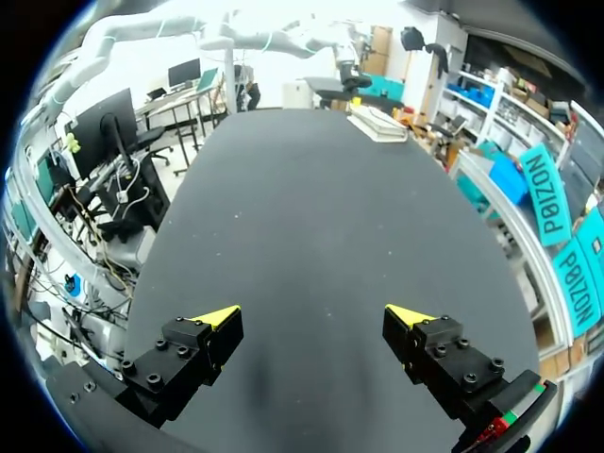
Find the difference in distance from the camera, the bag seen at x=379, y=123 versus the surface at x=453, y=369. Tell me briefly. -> Estimated 49.4 cm.
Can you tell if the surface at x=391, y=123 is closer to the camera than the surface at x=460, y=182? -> yes
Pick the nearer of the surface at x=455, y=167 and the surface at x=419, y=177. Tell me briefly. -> I'd say the surface at x=419, y=177.
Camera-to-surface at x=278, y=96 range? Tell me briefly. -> It's about 262.8 cm away.
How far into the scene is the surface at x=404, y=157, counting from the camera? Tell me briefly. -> Estimated at 49.4 cm.
